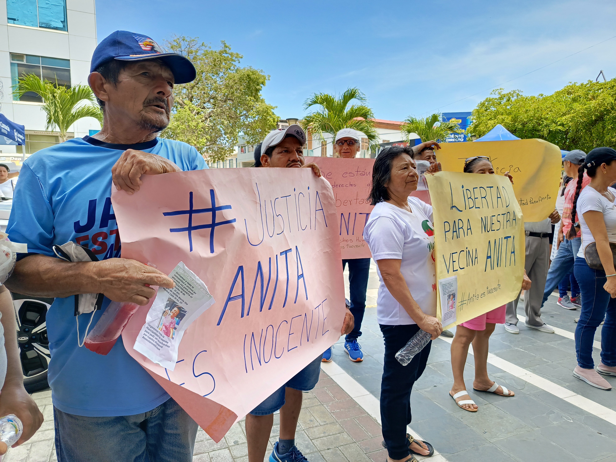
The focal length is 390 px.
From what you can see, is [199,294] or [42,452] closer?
[199,294]

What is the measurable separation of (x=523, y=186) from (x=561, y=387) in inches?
74.6

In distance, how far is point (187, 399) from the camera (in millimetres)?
1298

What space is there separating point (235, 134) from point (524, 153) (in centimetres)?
2078

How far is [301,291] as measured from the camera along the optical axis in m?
1.79

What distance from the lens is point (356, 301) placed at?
4.07 meters

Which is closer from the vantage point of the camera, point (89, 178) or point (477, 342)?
point (89, 178)

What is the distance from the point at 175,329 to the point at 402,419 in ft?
5.77

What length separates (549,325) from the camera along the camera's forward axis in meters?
5.14

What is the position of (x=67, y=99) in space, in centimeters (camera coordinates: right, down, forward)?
(-1114, -609, 1805)

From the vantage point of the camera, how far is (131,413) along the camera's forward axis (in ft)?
4.17

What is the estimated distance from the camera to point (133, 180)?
1181mm

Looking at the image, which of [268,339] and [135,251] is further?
[268,339]

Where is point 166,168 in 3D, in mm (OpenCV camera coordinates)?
(-467, -206, 1286)

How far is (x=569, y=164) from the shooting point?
16.8 feet

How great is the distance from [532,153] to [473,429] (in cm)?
254

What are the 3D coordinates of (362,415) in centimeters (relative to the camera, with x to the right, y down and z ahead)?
(42, 144, 304)

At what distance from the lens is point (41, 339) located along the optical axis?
3439 millimetres

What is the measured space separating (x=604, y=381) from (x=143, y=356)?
163 inches

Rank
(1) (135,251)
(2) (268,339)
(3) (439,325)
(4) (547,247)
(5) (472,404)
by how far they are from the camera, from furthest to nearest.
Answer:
(4) (547,247) → (5) (472,404) → (3) (439,325) → (2) (268,339) → (1) (135,251)

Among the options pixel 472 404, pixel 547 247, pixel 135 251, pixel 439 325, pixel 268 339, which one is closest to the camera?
pixel 135 251

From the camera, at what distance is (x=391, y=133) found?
4166 centimetres

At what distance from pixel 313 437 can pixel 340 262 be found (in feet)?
4.81
